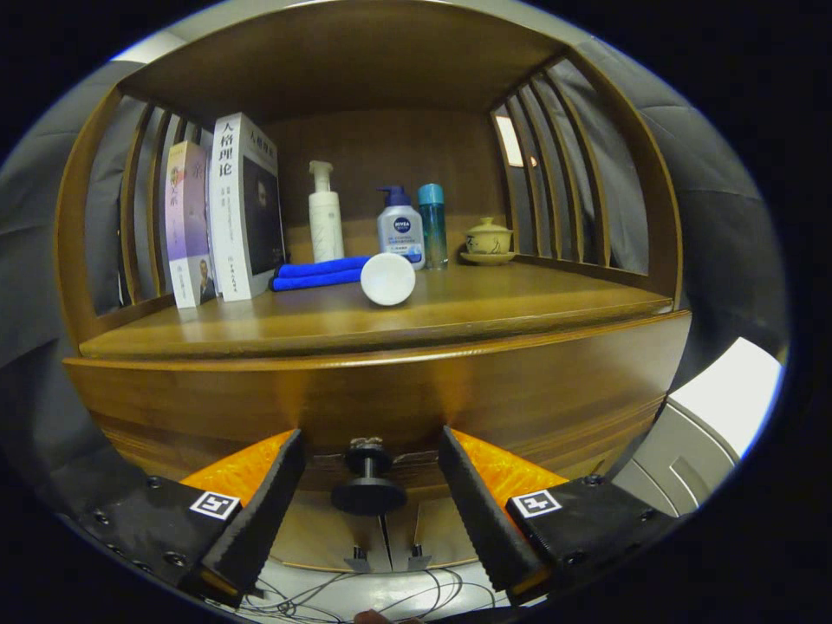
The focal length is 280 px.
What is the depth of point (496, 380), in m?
0.131
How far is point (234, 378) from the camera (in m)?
0.129
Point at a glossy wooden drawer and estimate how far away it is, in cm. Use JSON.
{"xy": [370, 407], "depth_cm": 13.3}
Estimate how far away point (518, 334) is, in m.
0.140
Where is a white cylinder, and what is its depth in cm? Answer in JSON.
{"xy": [386, 279], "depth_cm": 18.9}
